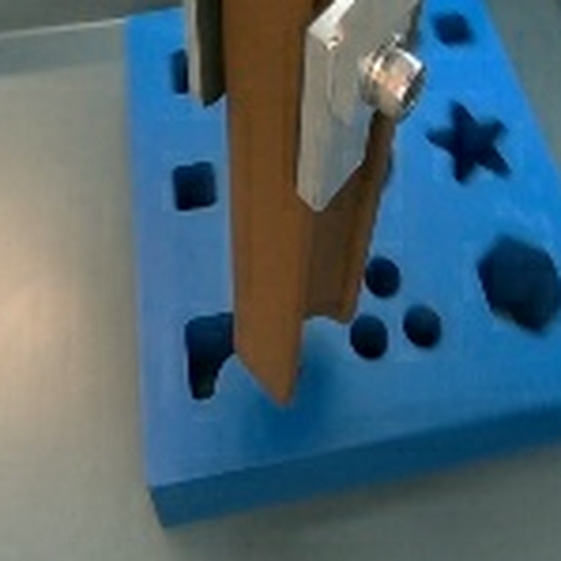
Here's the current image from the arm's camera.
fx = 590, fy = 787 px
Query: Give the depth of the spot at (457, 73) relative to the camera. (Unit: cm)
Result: Roughly 35.1 cm
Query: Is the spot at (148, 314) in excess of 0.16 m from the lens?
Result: Yes
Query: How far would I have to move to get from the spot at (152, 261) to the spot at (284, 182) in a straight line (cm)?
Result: Roughly 15.3 cm
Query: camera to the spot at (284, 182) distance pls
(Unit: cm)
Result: Roughly 15.2 cm
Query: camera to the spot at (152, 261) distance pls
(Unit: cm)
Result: Roughly 29.0 cm
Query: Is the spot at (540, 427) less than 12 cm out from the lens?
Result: No
